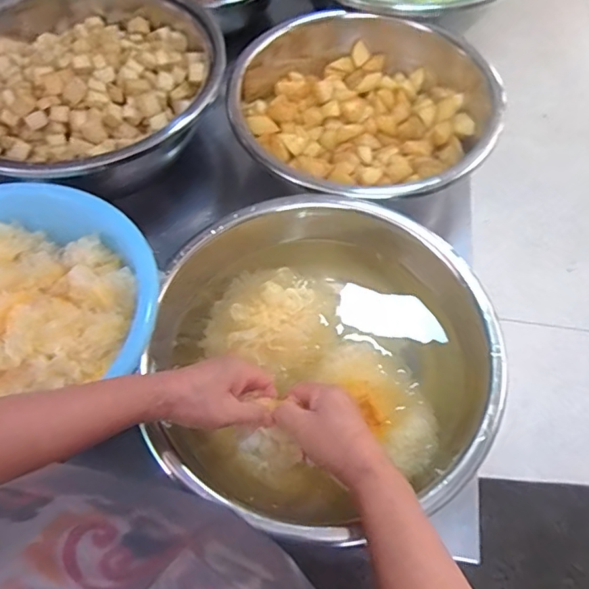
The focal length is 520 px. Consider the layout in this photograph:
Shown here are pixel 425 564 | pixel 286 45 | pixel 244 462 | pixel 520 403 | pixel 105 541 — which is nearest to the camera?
pixel 105 541

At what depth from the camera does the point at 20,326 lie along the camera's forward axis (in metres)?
0.528

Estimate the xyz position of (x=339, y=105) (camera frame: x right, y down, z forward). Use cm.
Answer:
(7.1, -29.9, 82.8)

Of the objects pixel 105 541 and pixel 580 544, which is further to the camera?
pixel 580 544

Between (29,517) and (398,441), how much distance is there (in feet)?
1.231

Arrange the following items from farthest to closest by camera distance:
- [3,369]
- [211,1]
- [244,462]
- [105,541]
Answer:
[211,1], [244,462], [3,369], [105,541]

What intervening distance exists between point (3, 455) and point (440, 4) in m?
0.890

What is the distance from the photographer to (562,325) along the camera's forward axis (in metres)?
1.584

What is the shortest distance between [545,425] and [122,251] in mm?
1311

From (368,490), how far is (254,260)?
0.348 meters

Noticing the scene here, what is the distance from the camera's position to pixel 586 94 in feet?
7.179

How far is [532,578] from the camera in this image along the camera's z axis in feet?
4.231

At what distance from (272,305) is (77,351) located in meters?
0.218

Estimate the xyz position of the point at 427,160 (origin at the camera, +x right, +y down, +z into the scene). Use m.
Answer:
(0.195, -0.196, 0.768)

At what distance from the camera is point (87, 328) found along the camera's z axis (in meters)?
0.562

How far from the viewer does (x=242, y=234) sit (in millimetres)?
643

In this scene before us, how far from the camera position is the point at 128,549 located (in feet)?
0.843

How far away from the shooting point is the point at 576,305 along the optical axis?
162.3 cm

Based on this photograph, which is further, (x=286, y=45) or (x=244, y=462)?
(x=286, y=45)

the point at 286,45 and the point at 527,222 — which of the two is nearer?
the point at 286,45

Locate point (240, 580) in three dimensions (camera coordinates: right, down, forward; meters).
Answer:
(-0.027, 0.143, 0.263)

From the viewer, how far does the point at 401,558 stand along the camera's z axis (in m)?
0.372

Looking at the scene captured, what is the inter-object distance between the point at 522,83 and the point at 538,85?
0.082 m
